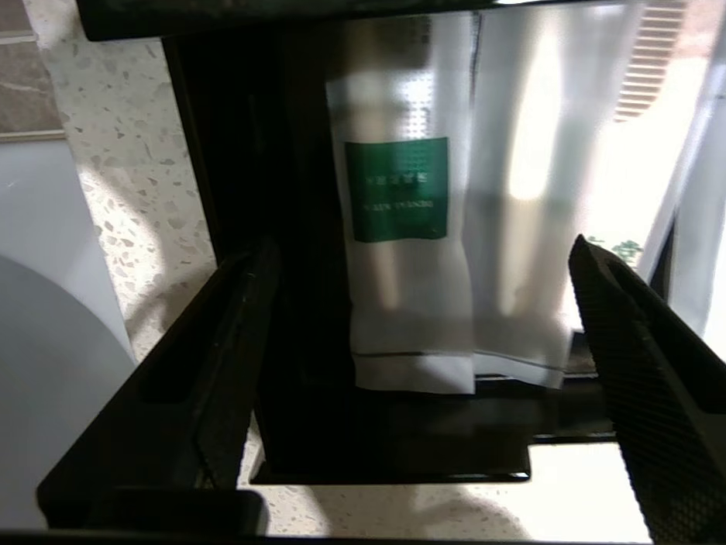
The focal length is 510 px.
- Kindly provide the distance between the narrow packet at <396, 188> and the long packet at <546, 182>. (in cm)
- ~4.2 centimetres
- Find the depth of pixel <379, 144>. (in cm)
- ~13.8 centimetres
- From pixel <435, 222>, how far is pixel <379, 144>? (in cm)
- ~2.8 centimetres
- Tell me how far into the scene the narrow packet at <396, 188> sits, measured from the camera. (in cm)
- ~14.3 centimetres
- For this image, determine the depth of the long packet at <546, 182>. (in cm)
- ~14.1 centimetres
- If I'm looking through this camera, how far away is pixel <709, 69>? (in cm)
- ~12.8 centimetres
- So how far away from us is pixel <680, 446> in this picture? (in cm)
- ~7.2 centimetres
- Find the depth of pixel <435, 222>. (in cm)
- ~14.7 centimetres
